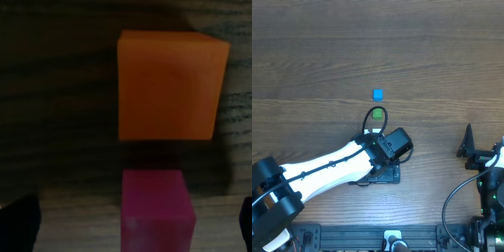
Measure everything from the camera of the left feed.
How far apart are the jaw tips and the orange cube @ (x=171, y=83)?
0.063 m.
In the gripper's own coordinates, how far up or down is the magenta cube @ (x=156, y=209) from its approach axis?
0.014 m up.
What's the camera's distance to the magenta cube @ (x=156, y=209)?
0.079 m.
